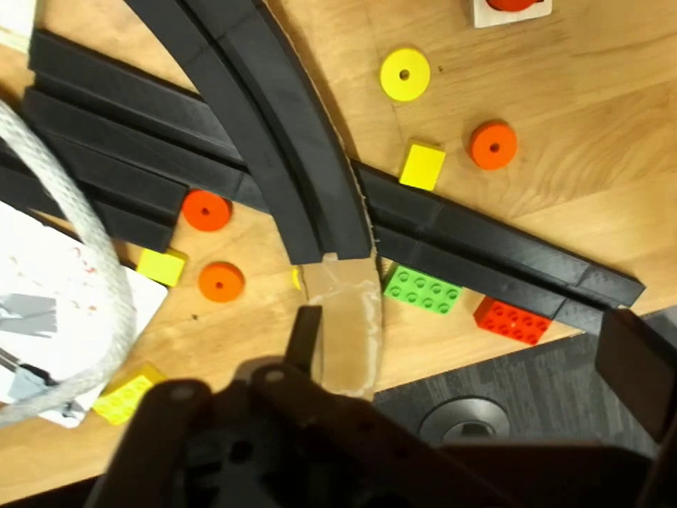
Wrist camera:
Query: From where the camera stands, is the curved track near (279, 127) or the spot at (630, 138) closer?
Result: the curved track near (279, 127)
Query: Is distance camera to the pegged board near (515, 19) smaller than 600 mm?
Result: yes
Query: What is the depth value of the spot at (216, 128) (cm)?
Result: 38.3 cm
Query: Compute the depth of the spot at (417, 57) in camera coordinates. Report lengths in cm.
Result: 36.5 cm
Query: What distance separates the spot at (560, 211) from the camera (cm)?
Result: 44.1 cm
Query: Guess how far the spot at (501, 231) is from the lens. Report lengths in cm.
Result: 43.6 cm
